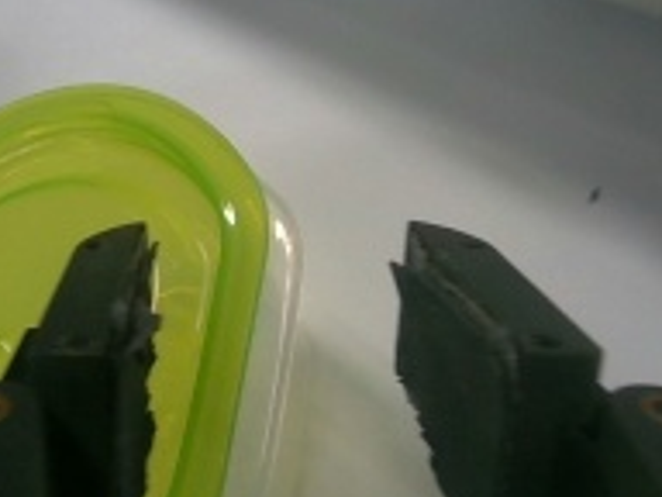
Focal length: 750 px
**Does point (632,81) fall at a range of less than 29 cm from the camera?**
Yes

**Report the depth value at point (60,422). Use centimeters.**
7.3

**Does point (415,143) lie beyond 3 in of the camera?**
Yes

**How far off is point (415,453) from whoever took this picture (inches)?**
6.1

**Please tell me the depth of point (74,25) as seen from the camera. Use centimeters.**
25.4

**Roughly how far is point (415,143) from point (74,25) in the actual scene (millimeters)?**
141

